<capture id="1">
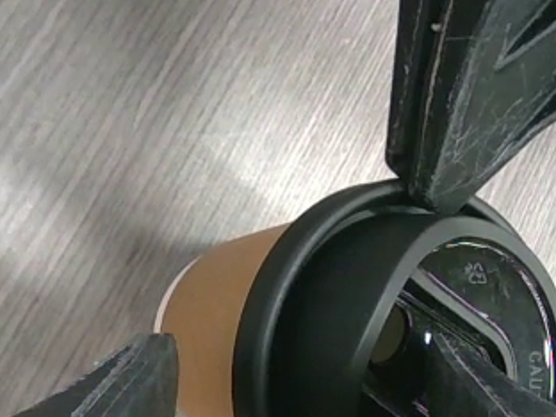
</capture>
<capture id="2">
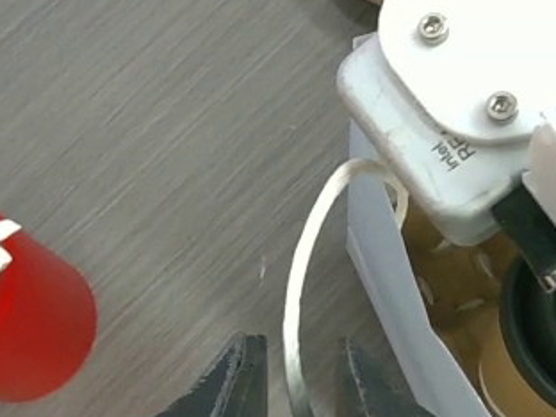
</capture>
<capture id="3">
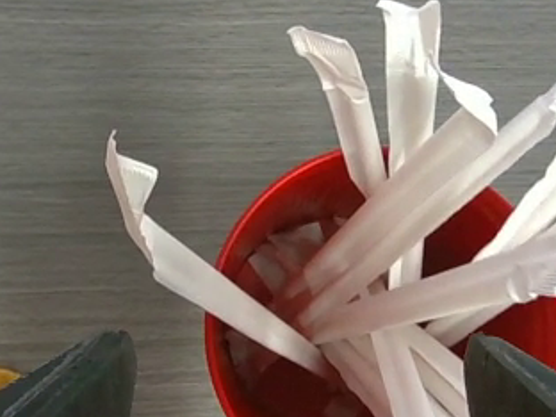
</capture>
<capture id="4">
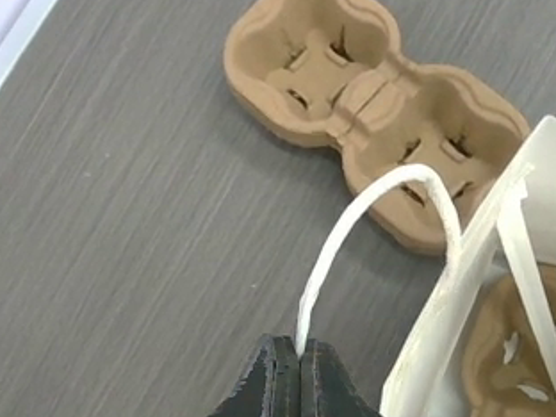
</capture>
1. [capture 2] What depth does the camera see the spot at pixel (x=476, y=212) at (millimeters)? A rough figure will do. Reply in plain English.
I'd say 122 mm.
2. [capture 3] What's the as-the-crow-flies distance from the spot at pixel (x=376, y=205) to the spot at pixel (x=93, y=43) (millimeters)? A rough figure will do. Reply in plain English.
Best guess: 218 mm.
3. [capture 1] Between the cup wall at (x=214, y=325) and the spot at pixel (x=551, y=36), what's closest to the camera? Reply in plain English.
The spot at pixel (x=551, y=36) is nearer the lens.
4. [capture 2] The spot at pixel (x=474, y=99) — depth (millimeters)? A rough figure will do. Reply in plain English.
The spot at pixel (x=474, y=99) sits about 123 mm away.
